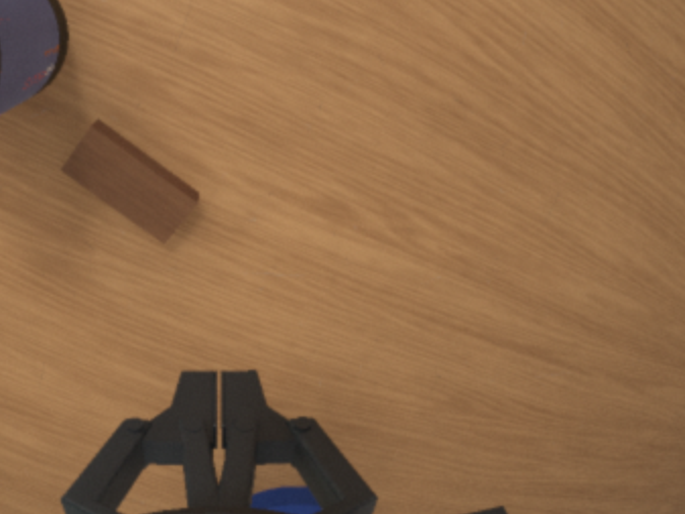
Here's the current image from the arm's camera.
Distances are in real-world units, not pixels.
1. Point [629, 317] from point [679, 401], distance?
16.6 cm
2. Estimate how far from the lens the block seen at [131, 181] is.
22.0 cm
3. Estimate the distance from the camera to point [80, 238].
24.2 cm
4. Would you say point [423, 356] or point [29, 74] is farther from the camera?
point [423, 356]
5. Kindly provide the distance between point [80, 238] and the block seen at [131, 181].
5.0 cm
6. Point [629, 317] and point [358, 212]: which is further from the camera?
point [629, 317]
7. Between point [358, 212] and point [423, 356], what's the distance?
10.7 cm
